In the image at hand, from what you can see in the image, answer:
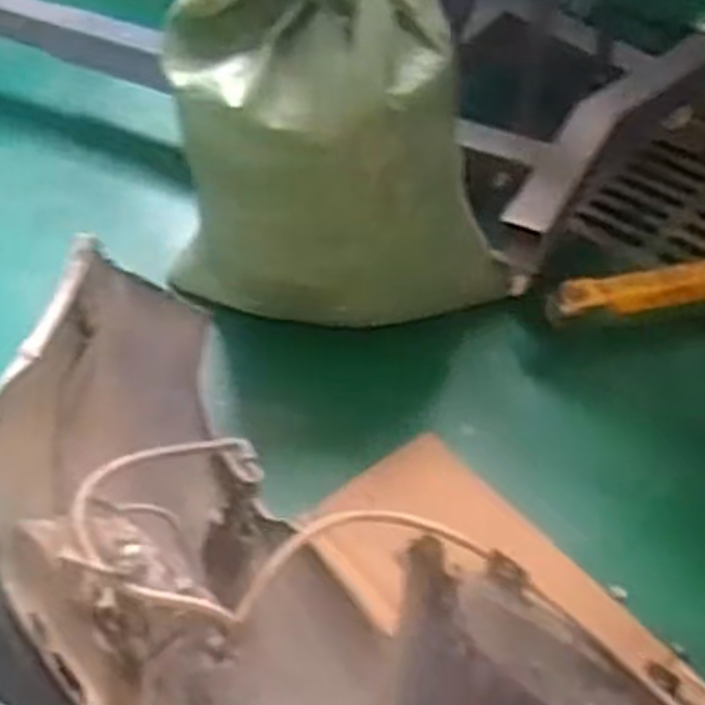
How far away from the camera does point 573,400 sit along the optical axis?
185.9 centimetres

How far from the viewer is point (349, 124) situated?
155.6cm

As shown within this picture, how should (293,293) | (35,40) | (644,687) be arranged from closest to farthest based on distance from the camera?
(644,687), (293,293), (35,40)

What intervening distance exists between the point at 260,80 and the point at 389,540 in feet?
2.37

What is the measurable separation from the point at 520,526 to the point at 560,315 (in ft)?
1.47

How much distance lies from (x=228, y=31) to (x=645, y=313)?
2.798 ft

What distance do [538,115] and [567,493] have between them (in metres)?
0.73

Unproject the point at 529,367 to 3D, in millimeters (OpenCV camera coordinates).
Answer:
(316, 27, 1869)

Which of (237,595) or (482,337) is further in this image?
(482,337)

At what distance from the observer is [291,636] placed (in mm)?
1362

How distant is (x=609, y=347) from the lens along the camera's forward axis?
6.011ft

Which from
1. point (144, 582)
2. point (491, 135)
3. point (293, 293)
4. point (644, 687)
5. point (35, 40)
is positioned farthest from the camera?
point (35, 40)

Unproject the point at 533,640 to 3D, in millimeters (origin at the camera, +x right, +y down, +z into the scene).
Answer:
(235, 375, 1373)

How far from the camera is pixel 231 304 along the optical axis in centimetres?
184.9

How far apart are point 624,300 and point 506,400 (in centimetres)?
27.0

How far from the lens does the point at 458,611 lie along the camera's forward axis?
140.3 cm

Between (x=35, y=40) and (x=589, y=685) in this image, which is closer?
(x=589, y=685)

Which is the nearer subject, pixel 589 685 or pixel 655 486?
pixel 589 685

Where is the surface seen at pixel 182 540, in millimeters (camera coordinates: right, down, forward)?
(-226, 249, 1369)

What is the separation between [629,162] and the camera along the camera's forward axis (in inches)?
89.86

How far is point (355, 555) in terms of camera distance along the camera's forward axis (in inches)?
56.03

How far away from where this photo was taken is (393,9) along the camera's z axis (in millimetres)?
1565

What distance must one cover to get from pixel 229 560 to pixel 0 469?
0.32m
